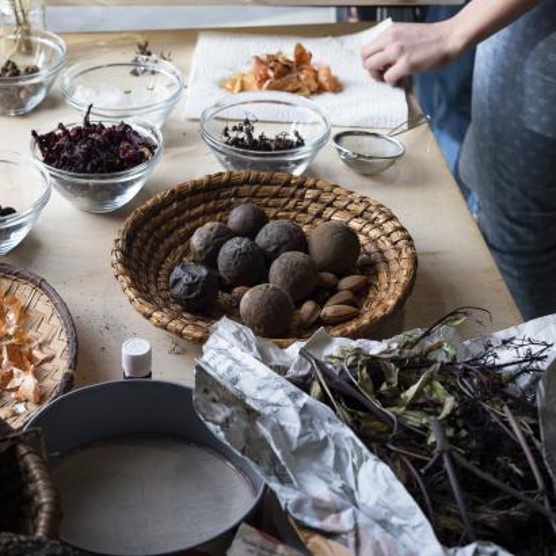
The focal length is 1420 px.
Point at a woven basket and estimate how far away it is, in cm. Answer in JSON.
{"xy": [277, 200], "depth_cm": 157.0}
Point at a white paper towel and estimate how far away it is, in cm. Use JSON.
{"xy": [324, 49], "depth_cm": 190.5}
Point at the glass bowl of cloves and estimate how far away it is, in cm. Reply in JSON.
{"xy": [265, 132], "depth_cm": 174.1}
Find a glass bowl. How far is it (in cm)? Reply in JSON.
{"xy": [0, 189], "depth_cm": 164.9}
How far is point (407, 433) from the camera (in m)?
1.212
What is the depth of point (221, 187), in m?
1.575
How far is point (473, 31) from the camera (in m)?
1.720
